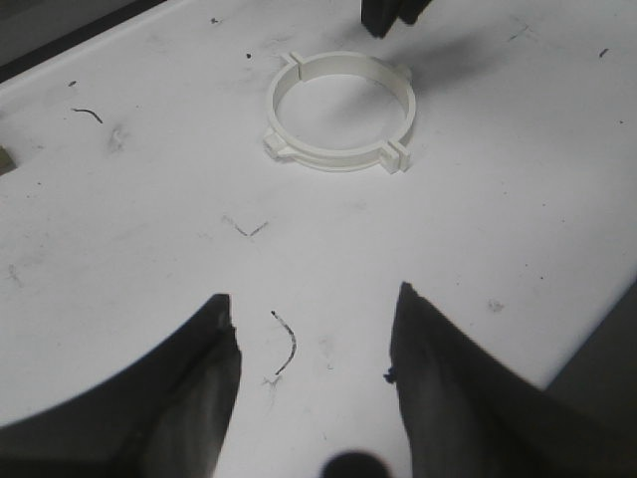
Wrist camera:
If I'm looking through this camera, how far away is the surface at (x=396, y=96)? Around 17.0 inches.
Which sits closer to the camera, the surface at (x=407, y=26) or the surface at (x=183, y=363), in this frame? Should be the surface at (x=183, y=363).
Compute the depth of the surface at (x=497, y=393) in camera coordinates. That's 3.0 inches.
Give me the depth of the surface at (x=143, y=275). Maybe 13.5 inches.
